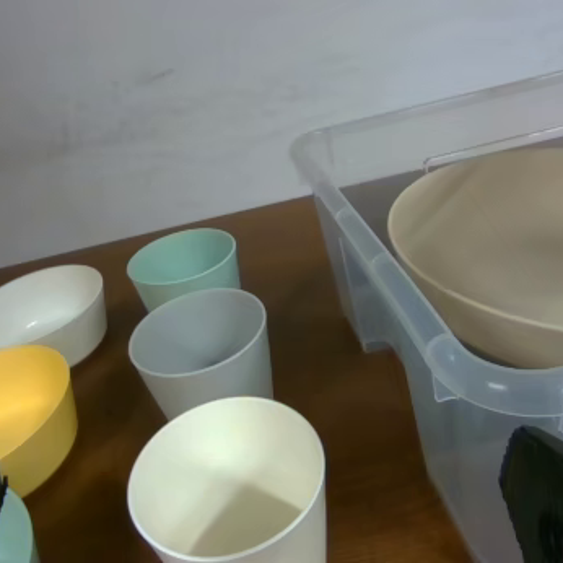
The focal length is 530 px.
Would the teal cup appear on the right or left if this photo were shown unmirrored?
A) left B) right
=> A
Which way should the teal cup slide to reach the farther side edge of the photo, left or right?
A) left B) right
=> B
